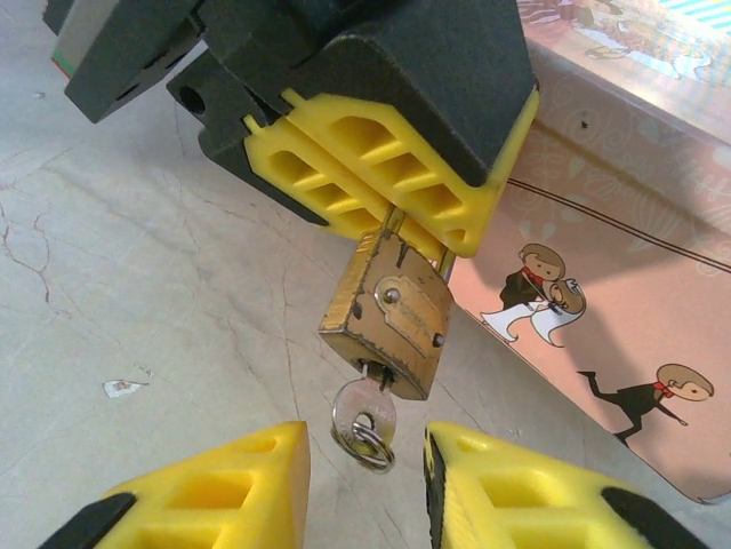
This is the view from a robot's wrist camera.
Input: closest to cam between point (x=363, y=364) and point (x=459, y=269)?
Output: Point (x=363, y=364), it seems.
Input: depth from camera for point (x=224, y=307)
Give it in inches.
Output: 6.3 inches.
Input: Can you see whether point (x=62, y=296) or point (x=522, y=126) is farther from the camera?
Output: Probably point (x=62, y=296).
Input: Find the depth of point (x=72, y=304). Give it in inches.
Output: The depth is 5.6 inches.
